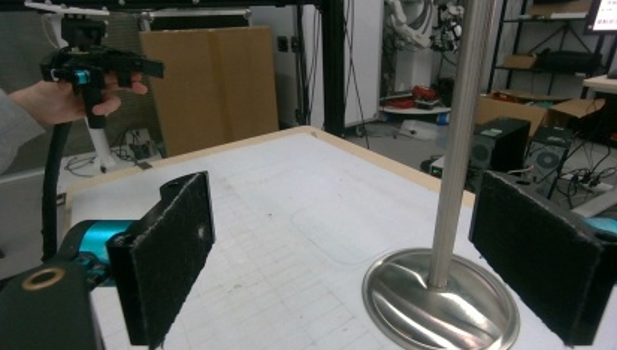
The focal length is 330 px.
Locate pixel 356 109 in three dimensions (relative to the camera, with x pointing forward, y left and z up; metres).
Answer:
(2.549, -0.373, 0.509)

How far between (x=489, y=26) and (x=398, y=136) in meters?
2.509

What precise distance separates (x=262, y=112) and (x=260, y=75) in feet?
0.765

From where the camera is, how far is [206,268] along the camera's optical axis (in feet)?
1.269

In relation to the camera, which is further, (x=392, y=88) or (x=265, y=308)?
(x=392, y=88)

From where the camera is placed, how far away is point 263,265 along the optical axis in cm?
38.7

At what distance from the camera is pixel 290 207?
0.505 meters

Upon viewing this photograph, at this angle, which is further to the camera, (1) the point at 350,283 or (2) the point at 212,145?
(2) the point at 212,145

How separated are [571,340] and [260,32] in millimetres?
2122

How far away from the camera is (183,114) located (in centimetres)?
190.6

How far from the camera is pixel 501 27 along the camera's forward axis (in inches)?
116.06

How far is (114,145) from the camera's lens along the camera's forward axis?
230.1 centimetres

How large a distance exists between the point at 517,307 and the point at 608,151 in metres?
2.638

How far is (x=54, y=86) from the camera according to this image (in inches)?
17.75

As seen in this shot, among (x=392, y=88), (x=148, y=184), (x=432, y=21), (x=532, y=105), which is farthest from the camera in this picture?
(x=392, y=88)

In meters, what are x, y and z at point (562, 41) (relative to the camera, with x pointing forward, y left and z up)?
(2.724, -2.137, 1.126)

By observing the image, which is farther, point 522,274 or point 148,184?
point 148,184

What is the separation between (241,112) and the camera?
2040 mm

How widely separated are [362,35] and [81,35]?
7.330 feet

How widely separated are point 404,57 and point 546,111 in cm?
135.0

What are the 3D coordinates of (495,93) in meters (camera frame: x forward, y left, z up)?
(2.597, -1.497, 0.653)

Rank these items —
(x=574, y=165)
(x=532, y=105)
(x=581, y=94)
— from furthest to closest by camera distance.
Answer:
(x=581, y=94), (x=532, y=105), (x=574, y=165)

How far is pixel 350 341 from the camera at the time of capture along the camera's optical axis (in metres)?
0.289
